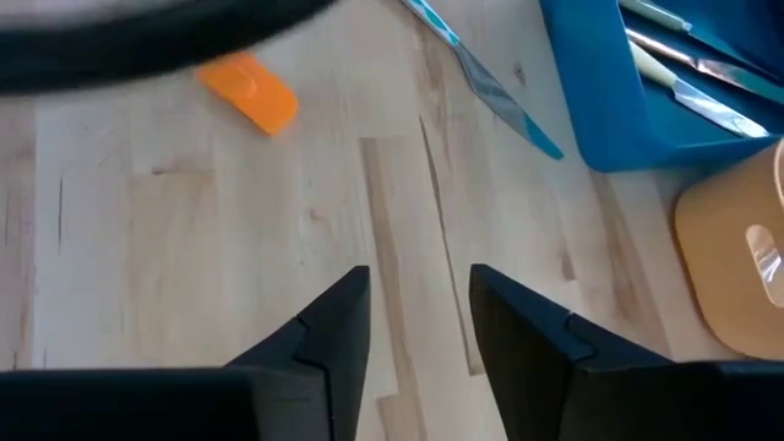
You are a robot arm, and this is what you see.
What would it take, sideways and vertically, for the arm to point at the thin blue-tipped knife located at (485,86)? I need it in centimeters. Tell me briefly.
Jog 5.7 cm to the right and 4.3 cm up.
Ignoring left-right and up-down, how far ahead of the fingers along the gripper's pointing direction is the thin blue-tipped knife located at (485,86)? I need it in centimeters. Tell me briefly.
Something like 20.4 cm.
